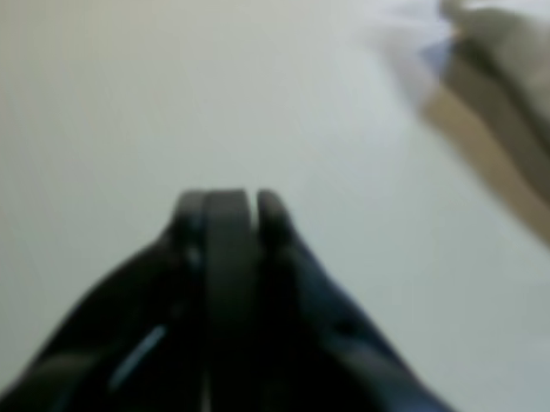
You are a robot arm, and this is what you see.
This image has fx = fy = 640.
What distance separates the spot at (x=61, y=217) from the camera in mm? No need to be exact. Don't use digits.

two hundred forty-one millimetres

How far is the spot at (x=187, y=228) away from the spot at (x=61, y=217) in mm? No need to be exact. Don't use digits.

one hundred fifty millimetres

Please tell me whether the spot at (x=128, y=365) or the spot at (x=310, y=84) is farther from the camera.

the spot at (x=310, y=84)

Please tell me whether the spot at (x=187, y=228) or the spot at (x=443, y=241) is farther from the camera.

the spot at (x=443, y=241)

